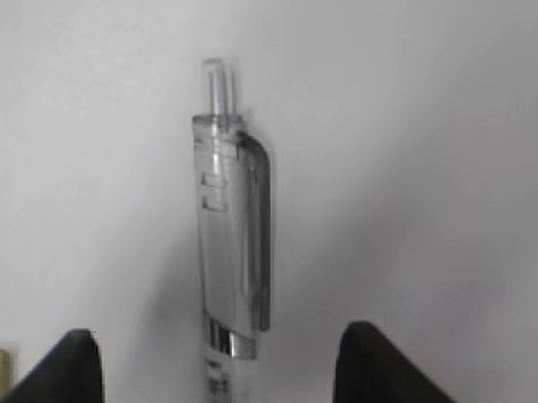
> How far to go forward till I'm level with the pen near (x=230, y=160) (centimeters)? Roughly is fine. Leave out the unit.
4
